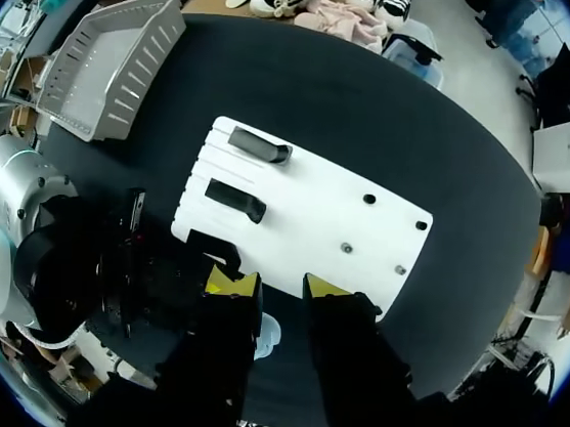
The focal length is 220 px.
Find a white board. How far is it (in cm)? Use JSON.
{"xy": [317, 215], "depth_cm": 23.4}
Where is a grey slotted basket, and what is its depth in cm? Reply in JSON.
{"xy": [108, 95], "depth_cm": 18.1}
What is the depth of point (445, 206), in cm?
23.2
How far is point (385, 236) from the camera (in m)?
0.230
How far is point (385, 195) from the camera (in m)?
0.230
